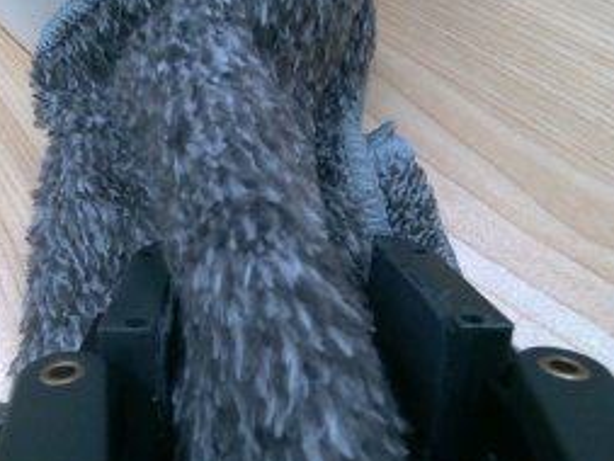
Relative to the camera, the surface at 98,219 sits at a depth of 93 mm.
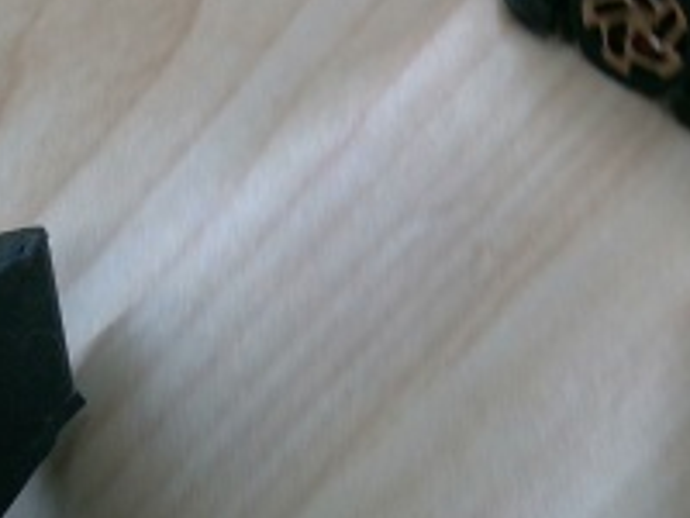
Relative to the camera, the surface at 370,274 sits at a depth of 101 mm.
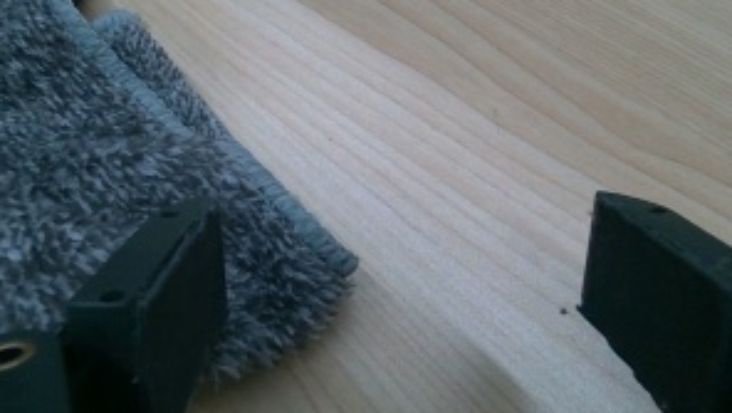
Relative to the camera, the surface at 607,95 sits at a depth of 172 mm.
